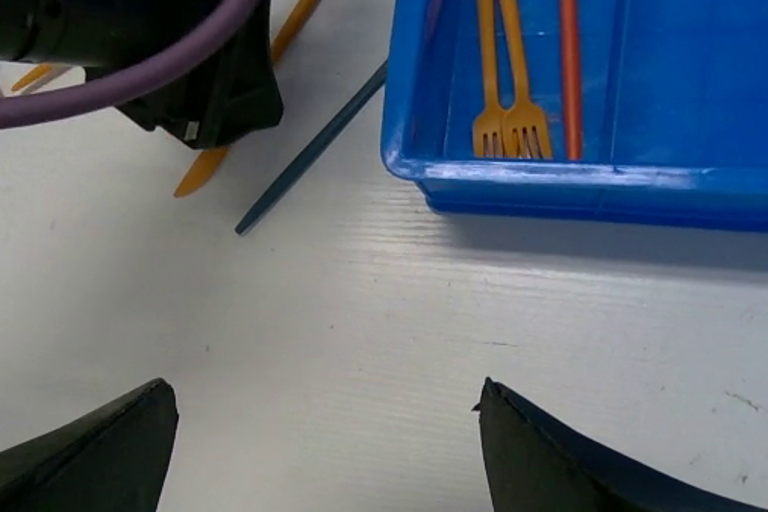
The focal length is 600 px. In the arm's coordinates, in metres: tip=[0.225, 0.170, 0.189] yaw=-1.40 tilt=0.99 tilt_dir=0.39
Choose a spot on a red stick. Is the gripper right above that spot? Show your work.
Red stick: at (574, 37)
Going straight down, the gripper lands at: (443, 382)
Error right in the image ≈ 0.069 m
Error up in the image ≈ 0.173 m
Image right, in the arm's axes = (cos(yaw), sin(yaw)) = (cos(-1.40), sin(-1.40)) = (0.170, -0.985)
Image up, in the arm's axes = (-sin(yaw), cos(yaw)) = (0.985, 0.170)
Move = error right * image right + error up * image up = 0.069 * (0.170, -0.985) + 0.173 * (0.985, 0.170) = (0.182, -0.039) m
New position = tip + move = (0.225, 0.170) + (0.182, -0.039) = (0.407, 0.131) m
Distance to move = sqrt(0.182^2 + (-0.039)^2) = 0.186 m
Lined up (within 0.02 m)? 0.186 >= 0.02, so no
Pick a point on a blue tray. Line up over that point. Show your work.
Blue tray: at (709, 56)
Going straight down, the gripper lands at: (443, 382)
Error right in the image ≈ 0.130 m
Error up in the image ≈ 0.157 m
Image right, in the arm's axes = (cos(yaw), sin(yaw)) = (cos(-1.40), sin(-1.40)) = (0.170, -0.985)
Image up, in the arm's axes = (-sin(yaw), cos(yaw)) = (0.985, 0.170)
Move = error right * image right + error up * image up = 0.130 * (0.170, -0.985) + 0.157 * (0.985, 0.170) = (0.177, -0.101) m
New position = tip + move = (0.225, 0.170) + (0.177, -0.101) = (0.402, 0.069) m
Distance to move = sqrt(0.177^2 + (-0.101)^2) = 0.204 m
Lined up before moving (within 0.02 m)? 0.204 >= 0.02, so no
